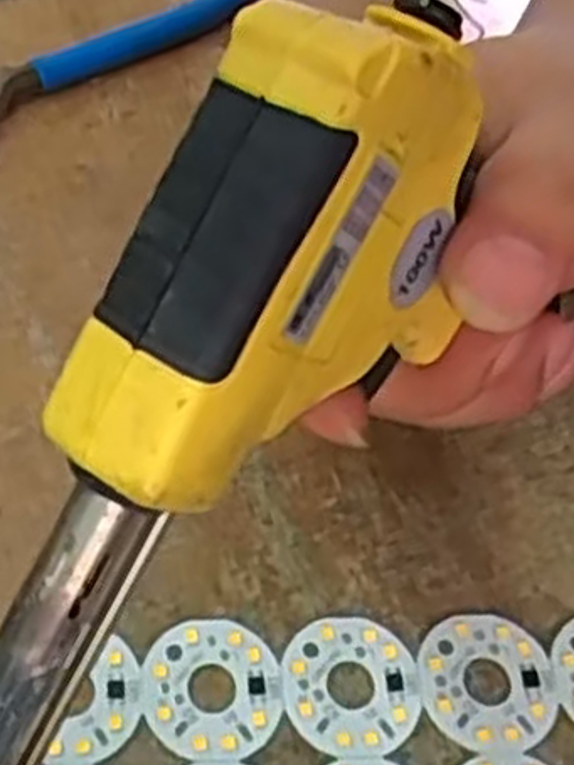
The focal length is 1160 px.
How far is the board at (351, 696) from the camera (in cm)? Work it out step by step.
Opposite edges: (282, 687), (418, 687)
Physical size ≈ 3.0 cm
Apparent size = 418 - 282 = 136 px
Depth = focal length · physical size / apparent size = 1160 · 3.0 / 136 = 25.6 cm
